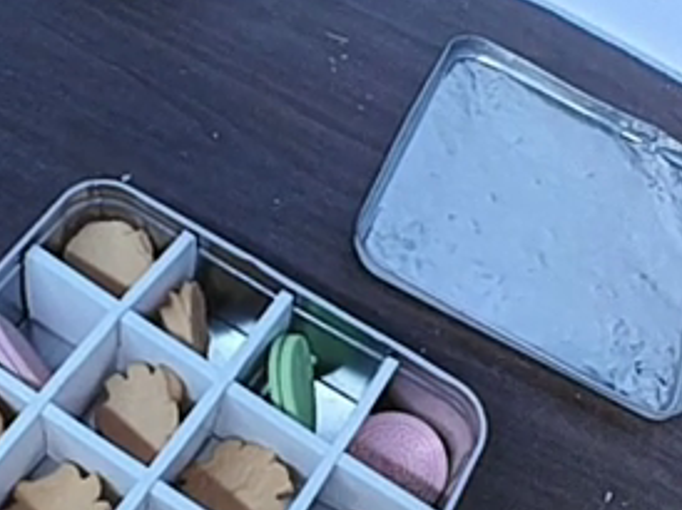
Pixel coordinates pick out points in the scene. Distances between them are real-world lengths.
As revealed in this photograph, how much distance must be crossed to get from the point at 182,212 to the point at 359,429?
0.486 ft

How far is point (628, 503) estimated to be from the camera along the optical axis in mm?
354

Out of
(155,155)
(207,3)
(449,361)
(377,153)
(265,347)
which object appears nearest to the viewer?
(265,347)

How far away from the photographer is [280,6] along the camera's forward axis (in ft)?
1.61

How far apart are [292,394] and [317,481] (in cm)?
3.7

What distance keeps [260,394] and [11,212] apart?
151 mm

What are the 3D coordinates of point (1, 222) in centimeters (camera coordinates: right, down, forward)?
(-15.3, -1.6, 36.0)

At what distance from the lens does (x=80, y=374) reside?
11.05 inches

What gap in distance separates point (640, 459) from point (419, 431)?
12.9 centimetres

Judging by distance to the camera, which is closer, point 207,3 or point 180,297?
point 180,297

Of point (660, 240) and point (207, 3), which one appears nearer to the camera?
point (660, 240)

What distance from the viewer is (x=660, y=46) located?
1.864 ft

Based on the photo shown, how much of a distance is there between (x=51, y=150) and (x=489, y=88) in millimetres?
247

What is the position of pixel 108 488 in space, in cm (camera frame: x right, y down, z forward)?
(-7.8, 8.0, 27.3)

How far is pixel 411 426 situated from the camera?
308 mm

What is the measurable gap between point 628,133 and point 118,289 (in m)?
0.32

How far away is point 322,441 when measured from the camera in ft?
0.93

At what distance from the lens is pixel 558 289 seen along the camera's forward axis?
0.41 meters

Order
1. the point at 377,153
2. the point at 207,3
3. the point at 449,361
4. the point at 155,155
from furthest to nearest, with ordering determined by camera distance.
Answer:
the point at 207,3 → the point at 377,153 → the point at 155,155 → the point at 449,361

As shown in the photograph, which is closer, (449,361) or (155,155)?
(449,361)

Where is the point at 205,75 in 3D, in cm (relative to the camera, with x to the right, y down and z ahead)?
(-7.1, -9.6, 44.1)

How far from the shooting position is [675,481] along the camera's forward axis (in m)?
0.37

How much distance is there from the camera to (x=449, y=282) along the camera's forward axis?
39.3 cm
